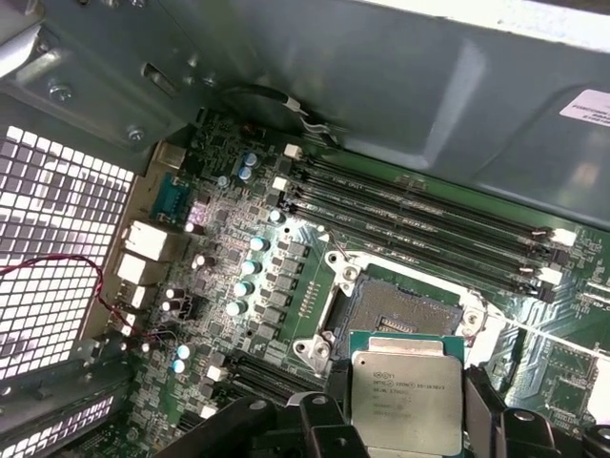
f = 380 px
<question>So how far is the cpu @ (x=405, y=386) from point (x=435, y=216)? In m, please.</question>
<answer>0.106</answer>
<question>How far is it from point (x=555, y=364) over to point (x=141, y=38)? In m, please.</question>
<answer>0.254</answer>
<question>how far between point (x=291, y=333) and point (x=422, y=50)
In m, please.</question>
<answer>0.170</answer>
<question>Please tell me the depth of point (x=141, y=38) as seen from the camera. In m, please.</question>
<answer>0.148</answer>
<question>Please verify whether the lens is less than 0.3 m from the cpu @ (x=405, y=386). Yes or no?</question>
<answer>yes</answer>
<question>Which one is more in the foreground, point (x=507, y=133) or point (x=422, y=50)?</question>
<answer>point (x=422, y=50)</answer>
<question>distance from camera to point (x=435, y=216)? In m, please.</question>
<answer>0.219</answer>
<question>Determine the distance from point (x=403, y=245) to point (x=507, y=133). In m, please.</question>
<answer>0.094</answer>
